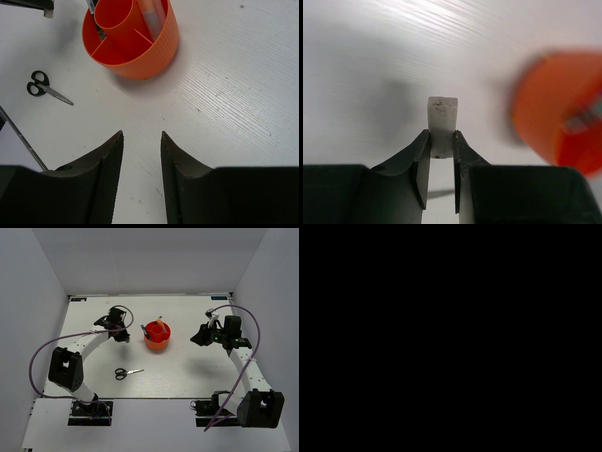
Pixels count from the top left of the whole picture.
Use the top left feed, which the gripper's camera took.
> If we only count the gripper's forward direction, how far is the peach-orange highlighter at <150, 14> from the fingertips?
Roughly 18.6 centimetres.
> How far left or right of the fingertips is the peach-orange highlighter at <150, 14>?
Right 0.6 centimetres.
